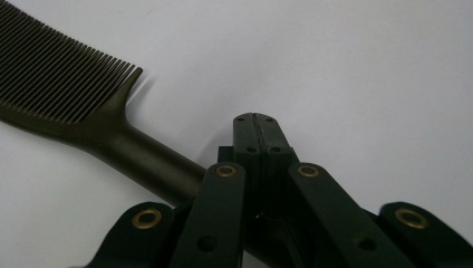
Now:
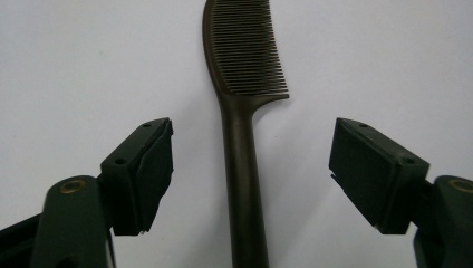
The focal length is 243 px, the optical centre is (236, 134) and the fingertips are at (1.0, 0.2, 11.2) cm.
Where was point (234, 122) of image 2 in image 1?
[114, 143]
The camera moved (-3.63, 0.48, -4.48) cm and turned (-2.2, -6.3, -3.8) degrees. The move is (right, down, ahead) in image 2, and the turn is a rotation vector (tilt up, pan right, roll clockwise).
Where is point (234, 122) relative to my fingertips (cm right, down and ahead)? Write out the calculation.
Same point in image 1: (114, 143)
Lens distortion: small
Corrected for the turn = (114, 143) rotated by (2.2, 6.3, 3.8) degrees = (146, 127)
Parallax in x = 146 − 234 = -88 px
Pixels from centre = 146 − 236 = -90 px
Depth = (focal length × move right − pixels from centre × move ahead) / parallax = (243 × (-3.63) − (-90) × (-4.48)) / (-88) = (-882.09 − 403.2) / (-88) = -1285.29 / (-88) = 14.6 cm
Right of the camera = (x − centre x) × depth / focal length = (234 − 236) × 14.6 / 243 = -0.1 cm
Down from the camera = (y − centre y) × depth / focal length = (122 − 134) × 14.6 / 243 = -0.7 cm
From the fingertips = (right, down, depth) − fingertips = (-0.1, -0.7, 14.6) − (1.0, 0.2, 11.2) = (-1.1, -0.9, 3.4) cm
Is that point where the fingertips would close? no
